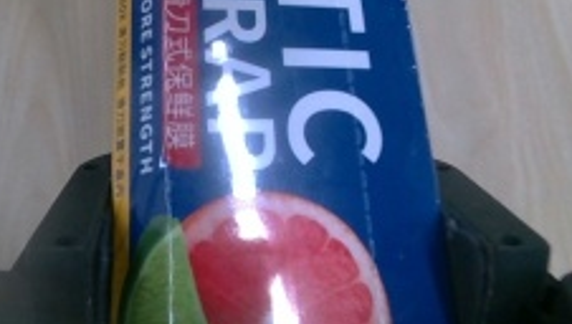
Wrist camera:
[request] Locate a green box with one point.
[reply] This photo doesn't show any green box.
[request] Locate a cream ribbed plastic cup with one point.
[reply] I don't see the cream ribbed plastic cup anywhere in the frame.
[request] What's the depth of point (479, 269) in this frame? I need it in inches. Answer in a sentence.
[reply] From the lens, point (479, 269) is about 2.8 inches away.
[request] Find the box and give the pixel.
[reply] (282, 84)
